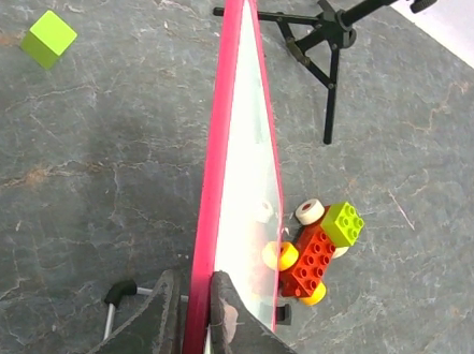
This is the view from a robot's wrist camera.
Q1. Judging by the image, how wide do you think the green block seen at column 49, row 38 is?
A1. 3.2 centimetres wide.

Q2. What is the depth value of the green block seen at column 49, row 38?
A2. Estimated at 31.8 centimetres.

